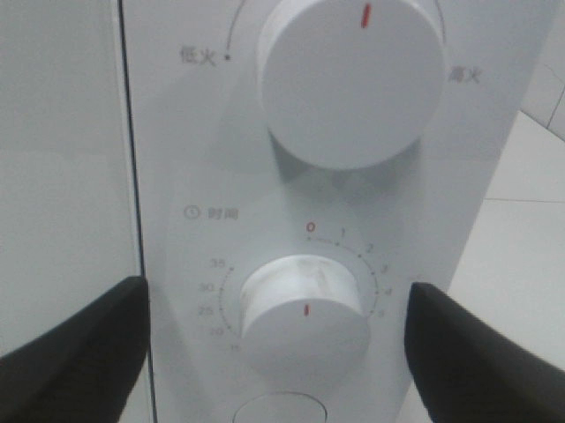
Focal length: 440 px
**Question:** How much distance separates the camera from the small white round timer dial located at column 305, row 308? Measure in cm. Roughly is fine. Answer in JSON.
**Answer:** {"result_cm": 11}

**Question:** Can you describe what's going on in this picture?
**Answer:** A gripper with two dark, rounded fingertips is in front of the pale control panel of a kitchen appliance, which looks like a microwave. The panel has two white round knobs with red marks, Chinese labels and a ring of numbers, and part of a round outline shows at the bottom.

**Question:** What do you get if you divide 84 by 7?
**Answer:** Dividing 84 by 7 gives 12.

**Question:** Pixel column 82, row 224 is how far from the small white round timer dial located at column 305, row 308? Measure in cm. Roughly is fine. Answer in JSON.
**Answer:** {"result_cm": 6}

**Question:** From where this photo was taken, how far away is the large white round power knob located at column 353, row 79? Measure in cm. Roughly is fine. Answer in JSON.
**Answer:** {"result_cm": 8}

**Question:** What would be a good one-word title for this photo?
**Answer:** Controls

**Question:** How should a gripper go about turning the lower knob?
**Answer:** Grip it gently on opposite sides and rotate it slowly around its centre without pulling it outward.

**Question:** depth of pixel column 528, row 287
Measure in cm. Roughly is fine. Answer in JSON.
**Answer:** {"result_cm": 32}

